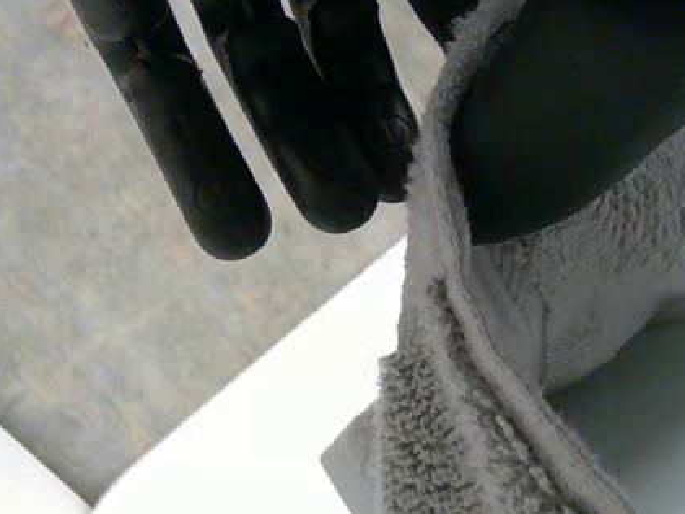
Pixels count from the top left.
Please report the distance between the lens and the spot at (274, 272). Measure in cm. 75.0
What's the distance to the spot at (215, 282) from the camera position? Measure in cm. 73.9
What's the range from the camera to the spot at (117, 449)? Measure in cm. 74.8
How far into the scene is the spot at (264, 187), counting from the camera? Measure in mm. 732
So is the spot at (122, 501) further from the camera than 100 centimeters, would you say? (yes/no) no
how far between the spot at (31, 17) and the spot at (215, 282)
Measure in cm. 32.6
